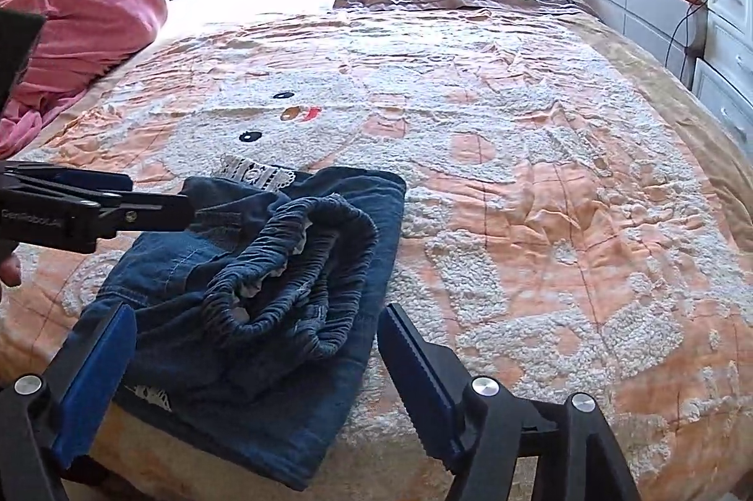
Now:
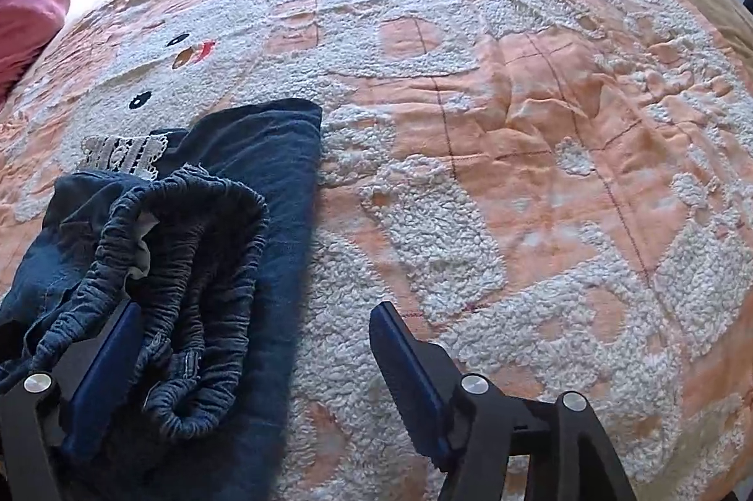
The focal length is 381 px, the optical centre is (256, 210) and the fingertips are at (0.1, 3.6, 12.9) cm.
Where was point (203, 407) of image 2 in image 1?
[328, 340]
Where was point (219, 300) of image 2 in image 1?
[340, 282]
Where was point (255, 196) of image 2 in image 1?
[372, 225]
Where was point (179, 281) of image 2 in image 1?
[320, 263]
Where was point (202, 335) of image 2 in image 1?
[327, 299]
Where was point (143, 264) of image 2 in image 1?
[300, 246]
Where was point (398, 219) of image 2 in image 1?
[447, 265]
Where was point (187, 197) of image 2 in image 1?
[334, 213]
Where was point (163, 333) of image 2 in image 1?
[307, 291]
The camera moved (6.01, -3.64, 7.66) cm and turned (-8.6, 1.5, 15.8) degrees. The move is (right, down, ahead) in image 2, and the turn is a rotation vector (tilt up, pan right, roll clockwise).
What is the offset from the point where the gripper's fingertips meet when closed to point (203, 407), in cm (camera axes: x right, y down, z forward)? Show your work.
Same point in image 1: (328, 340)
Lens distortion: too large to triangulate
Depth ≈ 11.2 cm
Right of the camera ≈ -1.7 cm
Down from the camera ≈ 6.5 cm
From the fingertips = (right, down, depth) - fingertips = (-1.7, 6.5, 11.2) - (0.1, 3.6, 12.9) = (-1.8, 2.9, -1.7) cm
Between the fingers? no
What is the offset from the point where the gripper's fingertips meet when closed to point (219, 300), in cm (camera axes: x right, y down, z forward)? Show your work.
Same point in image 1: (340, 282)
Lens distortion: small
Without the rotation = (340, 282) rotated by (8.6, -1.5, -15.8) degrees = (337, 201)
Parallax in x = 337 - 219 = 118 px
Pixels from centre = 337 - 256 = 81 px
Depth = (focal length * move right - pixels from centre * move ahead) / parallax = (381 * 6.01 - 81 * 7.66) / 118 = (2289.81 - 620.46) / 118 = 1669.35 / 118 = 14.1 cm
Right of the camera = (x - centre x) * depth / focal length = (219 - 256) * 14.1 / 381 = -1.4 cm
Down from the camera = (y - centre y) * depth / focal length = (300 - 210) * 14.1 / 381 = 3.3 cm
From the fingertips = (right, down, depth) - fingertips = (-1.4, 3.3, 14.1) - (0.1, 3.6, 12.9) = (-1.5, -0.3, 1.2) cm
Between the fingers? maybe
